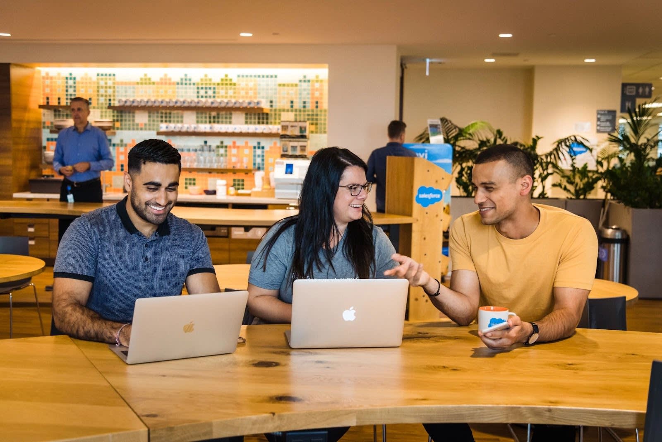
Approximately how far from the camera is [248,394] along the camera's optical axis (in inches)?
66.9

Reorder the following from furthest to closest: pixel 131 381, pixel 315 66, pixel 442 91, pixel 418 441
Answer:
pixel 442 91, pixel 315 66, pixel 418 441, pixel 131 381

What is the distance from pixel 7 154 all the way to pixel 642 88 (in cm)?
993

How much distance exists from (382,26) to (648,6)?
2.59m

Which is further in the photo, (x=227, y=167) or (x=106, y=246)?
(x=227, y=167)

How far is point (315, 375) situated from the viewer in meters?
1.86

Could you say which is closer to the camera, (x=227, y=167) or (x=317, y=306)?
(x=317, y=306)

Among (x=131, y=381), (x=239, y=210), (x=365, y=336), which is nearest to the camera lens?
(x=131, y=381)

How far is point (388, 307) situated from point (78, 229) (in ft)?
3.81

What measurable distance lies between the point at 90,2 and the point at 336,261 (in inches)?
187

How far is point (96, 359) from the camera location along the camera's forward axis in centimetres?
194

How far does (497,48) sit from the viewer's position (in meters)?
8.90

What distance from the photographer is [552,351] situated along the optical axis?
215cm

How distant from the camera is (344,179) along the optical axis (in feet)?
8.50

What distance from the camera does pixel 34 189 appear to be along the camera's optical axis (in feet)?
29.5

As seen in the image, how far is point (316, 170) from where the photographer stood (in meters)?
2.62

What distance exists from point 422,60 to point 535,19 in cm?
314

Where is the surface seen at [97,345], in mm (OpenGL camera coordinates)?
(-715, -382, -2076)

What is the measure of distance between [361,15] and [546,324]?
16.4 ft

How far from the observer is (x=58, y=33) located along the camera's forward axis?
26.2 ft

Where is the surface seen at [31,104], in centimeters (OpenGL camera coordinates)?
(-413, 160, -934)

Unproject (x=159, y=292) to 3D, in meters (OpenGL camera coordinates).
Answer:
(-0.65, -0.27, -2.57)
